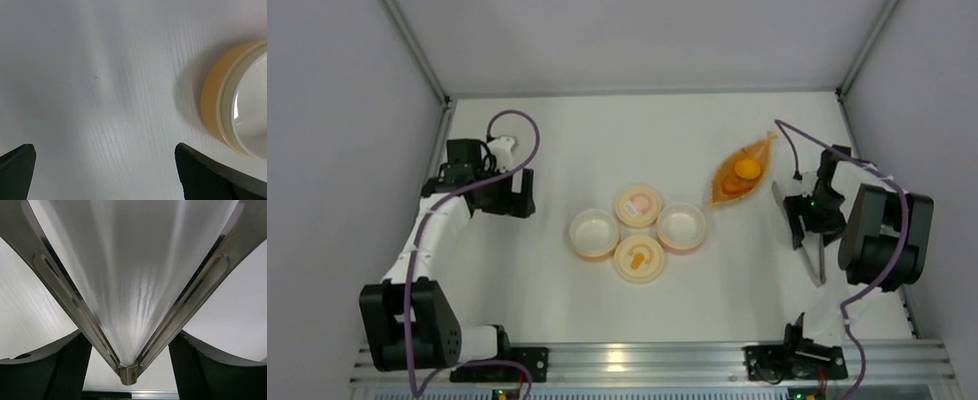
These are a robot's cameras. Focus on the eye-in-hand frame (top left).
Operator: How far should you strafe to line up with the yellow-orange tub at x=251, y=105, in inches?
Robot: right 6.3in
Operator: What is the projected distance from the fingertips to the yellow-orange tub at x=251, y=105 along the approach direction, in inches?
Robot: approximately 3.9in
